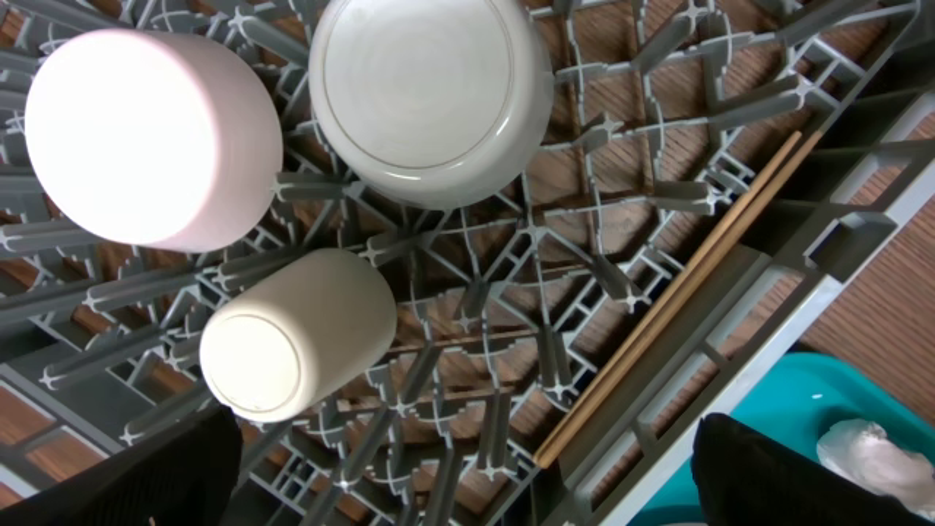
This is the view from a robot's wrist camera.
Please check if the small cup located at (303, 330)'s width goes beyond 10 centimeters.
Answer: no
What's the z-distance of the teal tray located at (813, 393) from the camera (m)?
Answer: 0.293 meters
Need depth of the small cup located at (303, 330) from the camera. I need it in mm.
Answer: 202 millimeters
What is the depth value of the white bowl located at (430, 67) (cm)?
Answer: 19.8 centimeters
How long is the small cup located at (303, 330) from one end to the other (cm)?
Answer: 10.3 centimeters
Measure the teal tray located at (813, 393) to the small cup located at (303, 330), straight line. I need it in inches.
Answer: 12.0 inches
